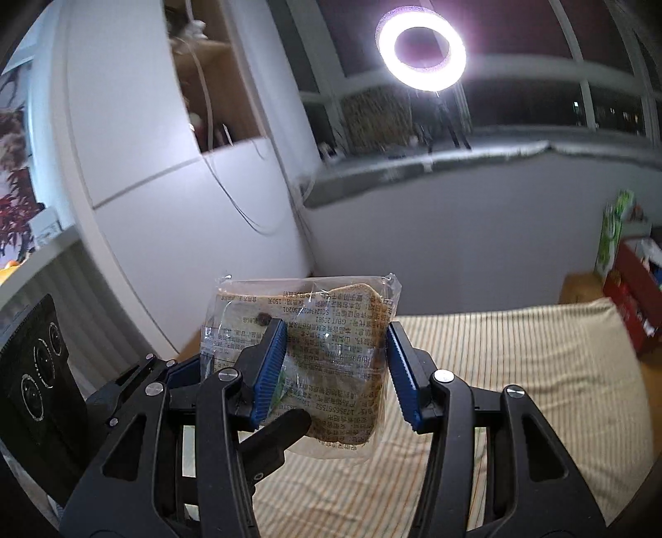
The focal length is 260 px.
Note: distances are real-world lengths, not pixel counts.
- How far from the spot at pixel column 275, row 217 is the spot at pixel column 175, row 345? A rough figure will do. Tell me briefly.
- Roughly 484 mm.
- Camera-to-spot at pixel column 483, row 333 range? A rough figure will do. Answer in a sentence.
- It's about 323 mm away.
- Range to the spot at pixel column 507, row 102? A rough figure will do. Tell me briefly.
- Roughly 903 mm from the viewpoint.
